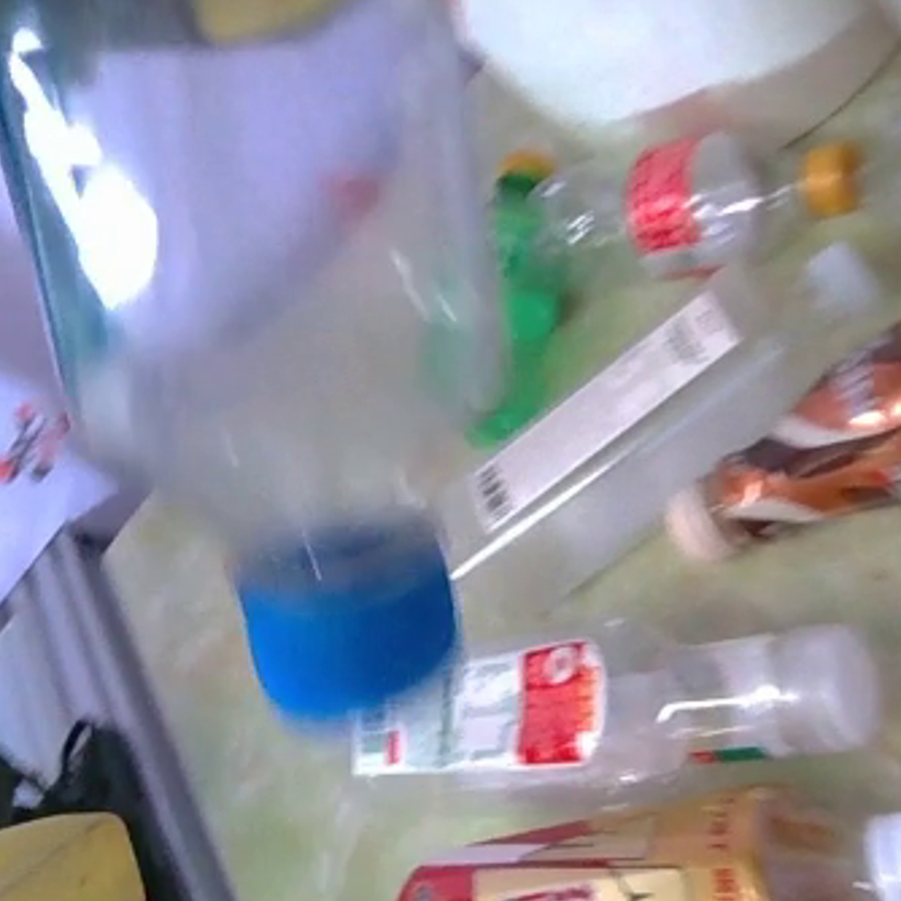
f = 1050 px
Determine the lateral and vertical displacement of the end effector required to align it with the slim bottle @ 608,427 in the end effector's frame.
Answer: Right by 0.1 cm, then down by 9.5 cm.
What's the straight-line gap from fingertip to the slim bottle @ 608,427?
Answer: Around 32.0 cm.
